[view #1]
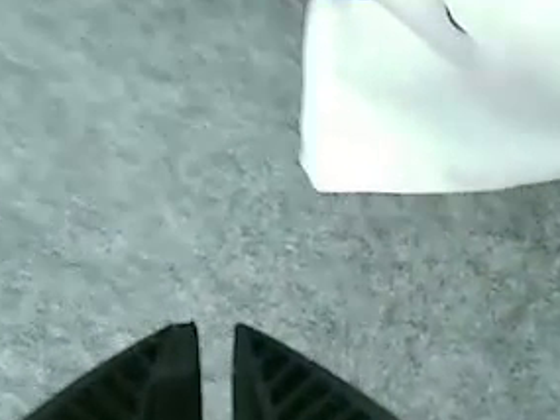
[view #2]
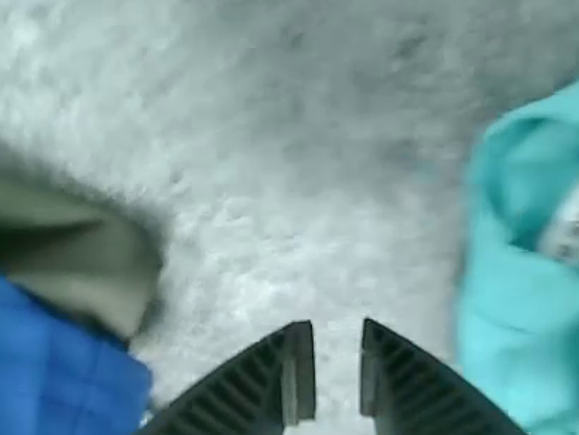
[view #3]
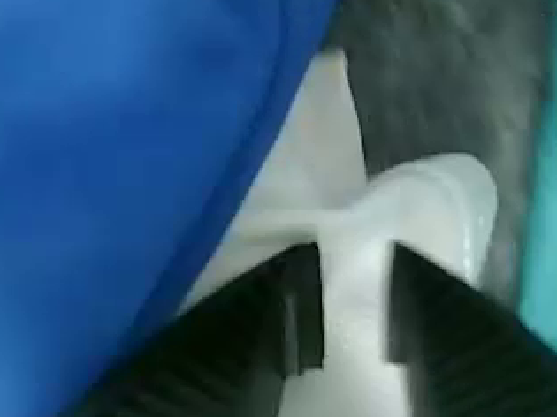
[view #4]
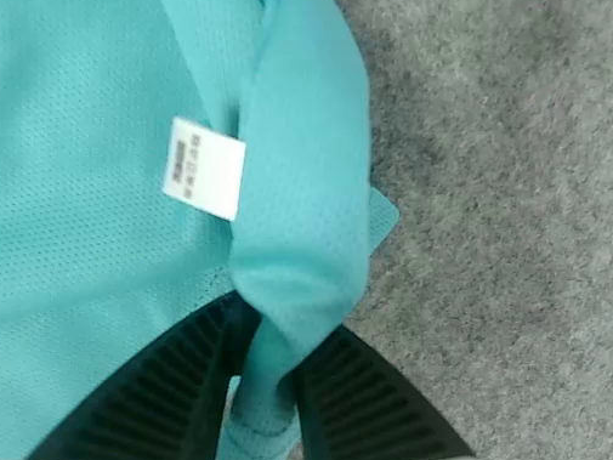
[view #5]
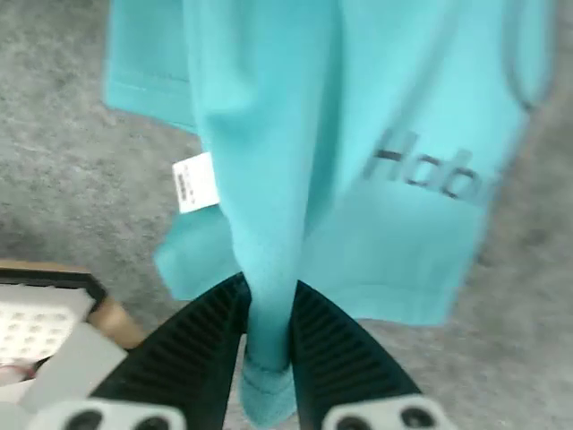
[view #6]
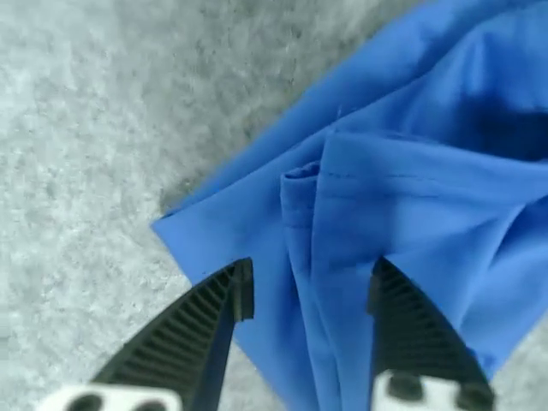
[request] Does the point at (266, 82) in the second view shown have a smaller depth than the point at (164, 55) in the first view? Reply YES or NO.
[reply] YES
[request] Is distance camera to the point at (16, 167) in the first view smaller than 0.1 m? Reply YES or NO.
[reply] NO
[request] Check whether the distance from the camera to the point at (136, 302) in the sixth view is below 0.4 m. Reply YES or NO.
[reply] YES
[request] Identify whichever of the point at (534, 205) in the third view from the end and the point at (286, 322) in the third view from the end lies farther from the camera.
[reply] The point at (534, 205) in the third view from the end
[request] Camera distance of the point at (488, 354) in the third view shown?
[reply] About 0.101 m
